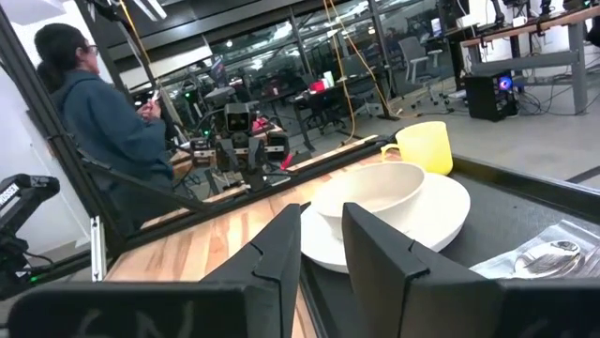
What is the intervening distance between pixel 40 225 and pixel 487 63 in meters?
4.664

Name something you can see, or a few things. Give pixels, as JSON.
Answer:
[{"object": "seated person", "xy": [94, 122]}]

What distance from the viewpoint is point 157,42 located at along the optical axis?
13.136 feet

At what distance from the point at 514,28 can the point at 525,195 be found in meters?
2.979

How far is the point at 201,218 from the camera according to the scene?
2.459 ft

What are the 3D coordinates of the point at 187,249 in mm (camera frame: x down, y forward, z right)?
(168, 628, -225)

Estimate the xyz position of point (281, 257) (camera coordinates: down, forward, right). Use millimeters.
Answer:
(20, 68, -3)

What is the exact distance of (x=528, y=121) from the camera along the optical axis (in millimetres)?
2672

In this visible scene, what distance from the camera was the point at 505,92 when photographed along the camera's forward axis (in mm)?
2900

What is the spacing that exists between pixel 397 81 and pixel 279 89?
5.527 feet

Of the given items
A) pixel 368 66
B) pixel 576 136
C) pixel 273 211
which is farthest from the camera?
pixel 368 66

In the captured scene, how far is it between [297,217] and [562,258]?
0.340 meters

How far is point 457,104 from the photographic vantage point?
12.304ft

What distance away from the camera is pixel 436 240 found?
0.356 metres

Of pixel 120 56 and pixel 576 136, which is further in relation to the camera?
pixel 120 56

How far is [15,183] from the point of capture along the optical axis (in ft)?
2.645

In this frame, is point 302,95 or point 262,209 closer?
point 262,209

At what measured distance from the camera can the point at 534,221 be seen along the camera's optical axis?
1.183 feet
